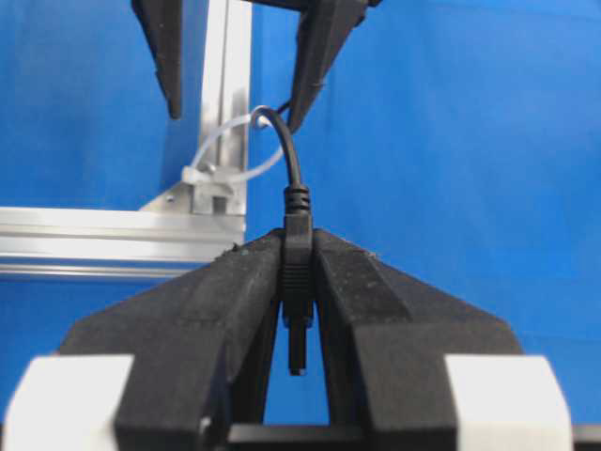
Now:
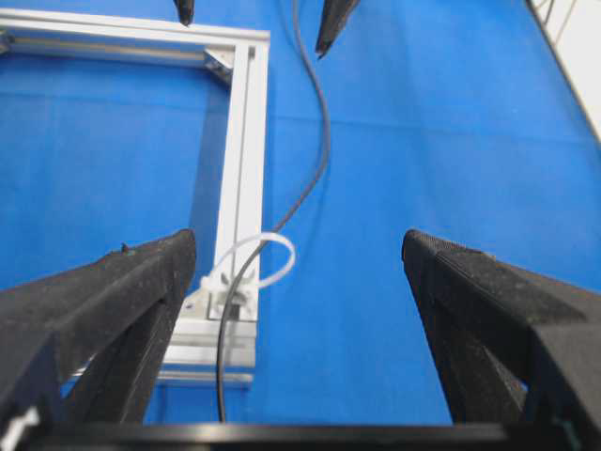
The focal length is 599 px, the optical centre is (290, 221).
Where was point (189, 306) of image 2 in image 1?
[170, 200]
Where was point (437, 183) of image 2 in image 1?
[443, 62]
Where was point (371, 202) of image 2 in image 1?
[371, 83]
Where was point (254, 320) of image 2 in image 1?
[242, 214]
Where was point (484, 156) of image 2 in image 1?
[495, 32]
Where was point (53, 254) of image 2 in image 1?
[19, 142]
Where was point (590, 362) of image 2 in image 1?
on the gripper
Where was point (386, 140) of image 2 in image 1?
[388, 13]
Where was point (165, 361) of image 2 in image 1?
[146, 258]
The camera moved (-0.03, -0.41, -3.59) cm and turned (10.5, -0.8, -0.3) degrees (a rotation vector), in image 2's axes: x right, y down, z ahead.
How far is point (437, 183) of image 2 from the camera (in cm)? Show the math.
Same point in image 1: (443, 62)
Lens distortion: small
With the camera's turn undone = (443, 62) rotated by (-10.5, 0.8, 0.3) degrees = (448, 176)
Disparity in x = 448 − 437 = 11 px
Pixels from centre = 448 − 290 = 158 px
Depth = (focal length × move right − pixels from centre × move ahead) ÷ disparity = (599 × (-0.03) − 158 × (-3.59)) ÷ 11 = (-17.97 − (-567.22)) ÷ 11 = 549.25 ÷ 11 = 49.9 cm
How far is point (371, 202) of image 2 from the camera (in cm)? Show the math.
Same point in image 1: (371, 83)
Lens distortion: small
With the camera's turn undone = (371, 83) rotated by (-10.5, 0.8, 0.3) degrees = (378, 195)
Disparity in x = 378 − 371 = 7 px, too small to triangulate
Estimated depth ≈ 47.4 cm
